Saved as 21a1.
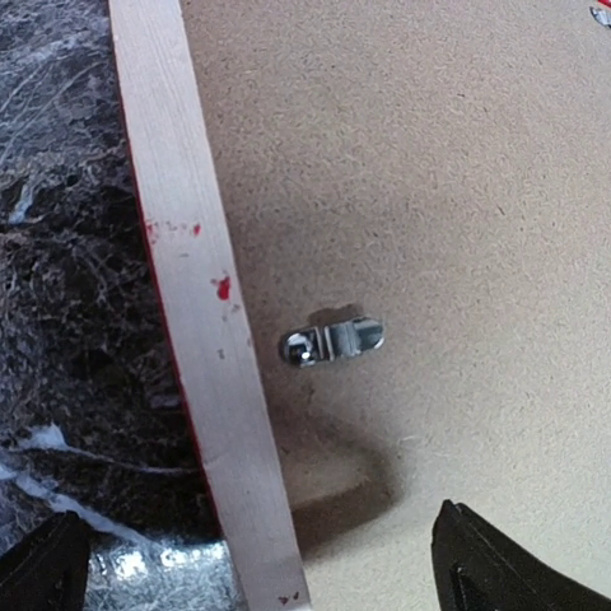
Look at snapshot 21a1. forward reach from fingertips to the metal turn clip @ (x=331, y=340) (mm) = 22
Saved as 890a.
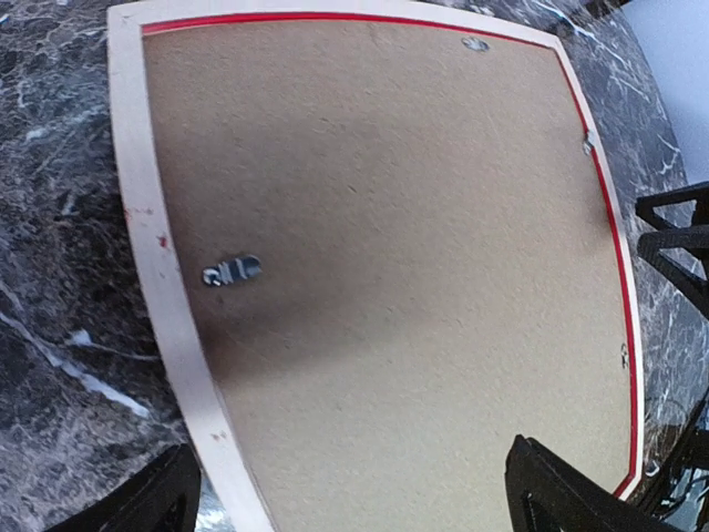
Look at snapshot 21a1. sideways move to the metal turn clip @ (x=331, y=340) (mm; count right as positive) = 15
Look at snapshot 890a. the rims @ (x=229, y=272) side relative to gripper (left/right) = left
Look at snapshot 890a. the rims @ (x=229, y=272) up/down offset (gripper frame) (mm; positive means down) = -28
